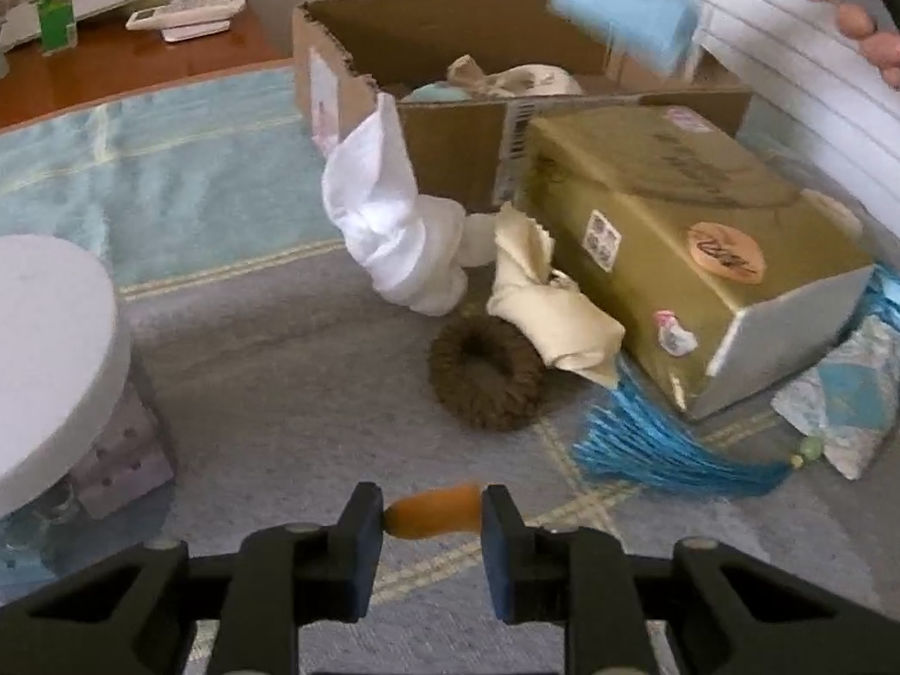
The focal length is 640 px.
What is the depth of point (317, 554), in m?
0.100
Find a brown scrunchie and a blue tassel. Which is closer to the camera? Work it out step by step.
Brown scrunchie: at (484, 372), depth: about 23.1 cm
Blue tassel: at (665, 449), depth: about 20.9 cm
Compare the depths: 20.9 < 23.1
Closer to the camera: blue tassel
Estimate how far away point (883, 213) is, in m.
0.356
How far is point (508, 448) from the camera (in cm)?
21.4
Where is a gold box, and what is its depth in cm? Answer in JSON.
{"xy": [691, 234], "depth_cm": 20.3}
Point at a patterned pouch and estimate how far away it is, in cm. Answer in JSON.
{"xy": [846, 389], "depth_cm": 21.6}
